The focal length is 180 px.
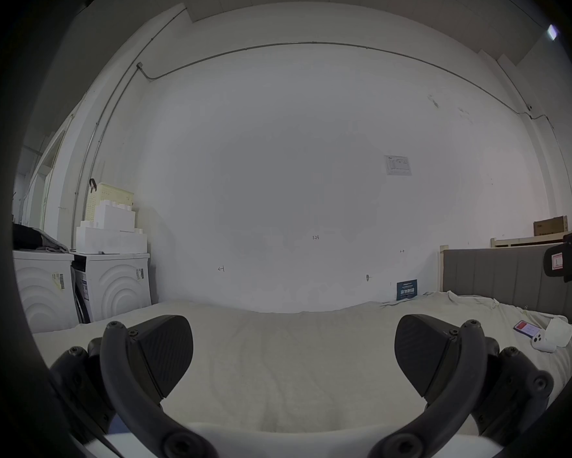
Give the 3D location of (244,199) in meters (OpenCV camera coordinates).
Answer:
(-0.281, -0.199, 1.224)

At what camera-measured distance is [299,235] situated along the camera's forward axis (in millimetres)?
1167

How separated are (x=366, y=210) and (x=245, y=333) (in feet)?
3.339

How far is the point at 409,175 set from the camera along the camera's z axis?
3.733ft

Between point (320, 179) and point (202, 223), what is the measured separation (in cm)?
87.5

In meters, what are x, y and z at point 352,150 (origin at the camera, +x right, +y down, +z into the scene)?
(0.477, -0.569, 1.193)

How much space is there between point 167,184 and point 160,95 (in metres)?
1.353

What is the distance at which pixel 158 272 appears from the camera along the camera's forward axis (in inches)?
48.58

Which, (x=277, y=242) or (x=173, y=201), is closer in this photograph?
(x=277, y=242)

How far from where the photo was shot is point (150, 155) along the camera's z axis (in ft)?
4.498

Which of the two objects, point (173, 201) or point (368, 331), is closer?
point (368, 331)

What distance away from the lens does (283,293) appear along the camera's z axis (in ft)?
3.711

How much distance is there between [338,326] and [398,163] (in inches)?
46.59

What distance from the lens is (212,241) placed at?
1216 mm

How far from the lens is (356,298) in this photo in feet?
3.560

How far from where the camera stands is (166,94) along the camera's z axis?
1.461 meters

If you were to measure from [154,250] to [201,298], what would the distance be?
56.8cm

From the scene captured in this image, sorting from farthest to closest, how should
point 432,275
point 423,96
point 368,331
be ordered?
point 423,96 → point 432,275 → point 368,331

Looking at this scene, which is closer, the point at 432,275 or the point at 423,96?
the point at 432,275

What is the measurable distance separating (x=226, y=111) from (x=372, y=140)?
122.7 cm

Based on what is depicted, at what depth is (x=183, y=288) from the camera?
119.9 cm

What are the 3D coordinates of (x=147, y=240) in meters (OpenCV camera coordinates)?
(-1.179, 0.099, 1.279)

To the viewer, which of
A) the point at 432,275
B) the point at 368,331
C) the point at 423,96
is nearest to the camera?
the point at 368,331
